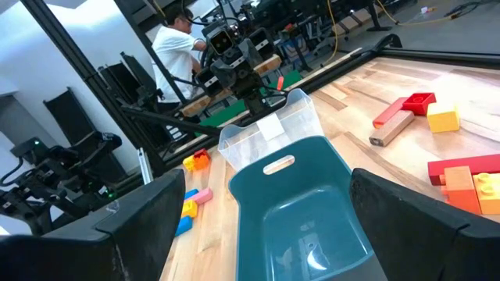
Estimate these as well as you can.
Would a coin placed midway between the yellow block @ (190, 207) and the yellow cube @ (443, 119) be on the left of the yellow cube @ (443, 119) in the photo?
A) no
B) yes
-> B
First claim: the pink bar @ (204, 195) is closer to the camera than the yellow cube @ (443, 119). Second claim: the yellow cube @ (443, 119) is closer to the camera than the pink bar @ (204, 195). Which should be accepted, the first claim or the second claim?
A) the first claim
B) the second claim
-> B
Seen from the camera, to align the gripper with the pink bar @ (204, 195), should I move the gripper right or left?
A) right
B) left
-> B
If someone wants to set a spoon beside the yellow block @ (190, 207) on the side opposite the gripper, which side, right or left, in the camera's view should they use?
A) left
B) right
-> A
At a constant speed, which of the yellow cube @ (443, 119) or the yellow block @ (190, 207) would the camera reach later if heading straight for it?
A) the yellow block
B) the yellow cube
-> A
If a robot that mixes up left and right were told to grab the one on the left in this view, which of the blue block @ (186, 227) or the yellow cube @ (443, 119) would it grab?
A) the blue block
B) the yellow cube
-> B
